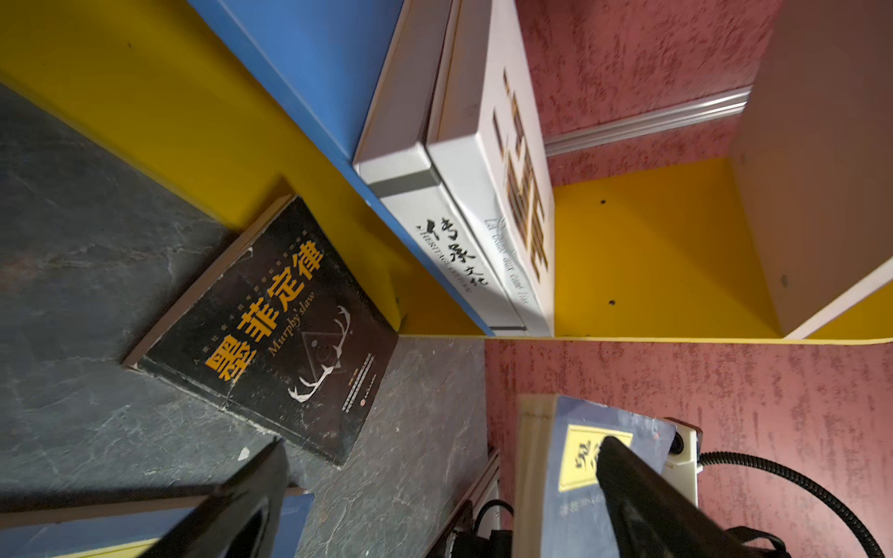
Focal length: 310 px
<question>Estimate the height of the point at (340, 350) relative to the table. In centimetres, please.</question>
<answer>2.1 centimetres</answer>
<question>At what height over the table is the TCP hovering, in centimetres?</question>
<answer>20.9 centimetres</answer>
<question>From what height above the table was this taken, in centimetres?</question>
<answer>25.3 centimetres</answer>
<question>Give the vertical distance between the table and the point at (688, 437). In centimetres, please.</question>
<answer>32.3 centimetres</answer>
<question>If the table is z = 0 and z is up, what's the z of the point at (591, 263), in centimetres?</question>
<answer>25.2 centimetres</answer>
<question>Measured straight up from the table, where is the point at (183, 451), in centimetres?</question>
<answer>0.0 centimetres</answer>
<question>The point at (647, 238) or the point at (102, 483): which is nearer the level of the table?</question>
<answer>the point at (102, 483)</answer>
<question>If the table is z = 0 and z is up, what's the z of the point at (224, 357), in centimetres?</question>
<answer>1.7 centimetres</answer>
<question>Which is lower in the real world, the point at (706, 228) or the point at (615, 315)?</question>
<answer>the point at (615, 315)</answer>
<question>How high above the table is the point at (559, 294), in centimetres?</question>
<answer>21.7 centimetres</answer>
